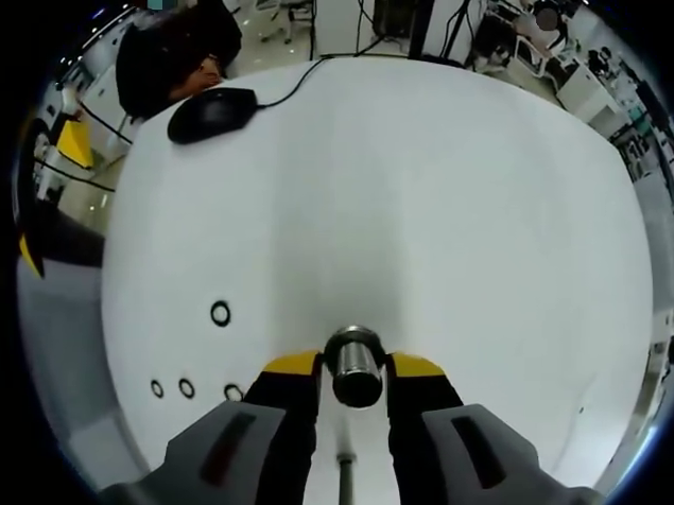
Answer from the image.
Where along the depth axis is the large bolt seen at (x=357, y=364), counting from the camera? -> 8.1 cm
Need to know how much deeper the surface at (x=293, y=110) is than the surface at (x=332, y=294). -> 3.4 cm
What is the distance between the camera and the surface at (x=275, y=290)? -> 14.6 cm
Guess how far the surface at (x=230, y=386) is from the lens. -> 13.2 cm
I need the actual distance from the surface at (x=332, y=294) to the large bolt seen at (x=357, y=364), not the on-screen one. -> 6.6 cm
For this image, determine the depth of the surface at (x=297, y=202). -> 15.9 cm
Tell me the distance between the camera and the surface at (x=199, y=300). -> 14.7 cm
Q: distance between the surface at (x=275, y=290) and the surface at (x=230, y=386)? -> 8.4 cm
